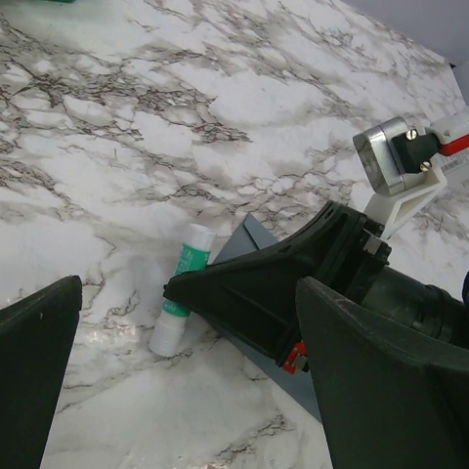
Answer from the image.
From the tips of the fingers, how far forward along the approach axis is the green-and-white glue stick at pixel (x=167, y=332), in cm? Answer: 3.5 cm
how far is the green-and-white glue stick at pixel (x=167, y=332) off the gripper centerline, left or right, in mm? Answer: Left 18 mm
